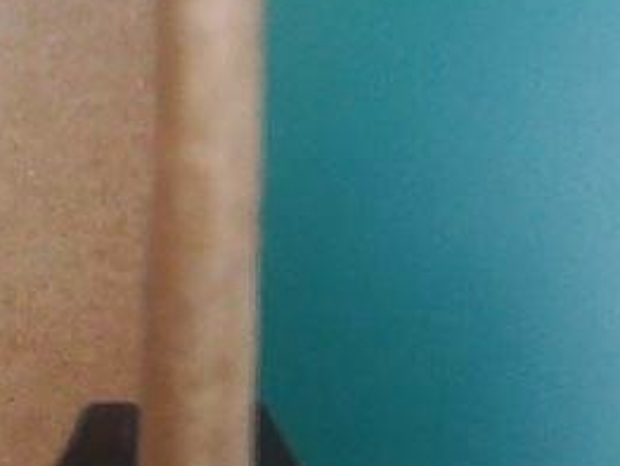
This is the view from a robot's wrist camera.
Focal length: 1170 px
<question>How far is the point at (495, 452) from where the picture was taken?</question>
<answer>34.2 centimetres</answer>
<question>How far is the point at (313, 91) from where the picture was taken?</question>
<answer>38.1 centimetres</answer>
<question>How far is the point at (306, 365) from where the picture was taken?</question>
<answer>36.0 centimetres</answer>
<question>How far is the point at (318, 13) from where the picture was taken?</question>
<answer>38.9 centimetres</answer>
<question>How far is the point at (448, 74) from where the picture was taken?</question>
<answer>37.2 centimetres</answer>
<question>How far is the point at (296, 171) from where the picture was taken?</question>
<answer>37.6 centimetres</answer>
